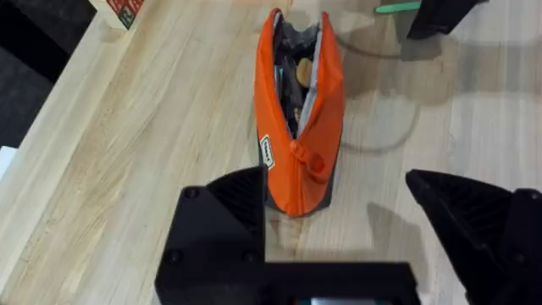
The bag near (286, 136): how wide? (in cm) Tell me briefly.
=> Measured across, the bag near (286, 136) comes to 9.1 cm.
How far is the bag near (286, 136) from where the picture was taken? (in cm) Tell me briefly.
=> Seen from the camera, the bag near (286, 136) lies at a depth of 28.2 cm.
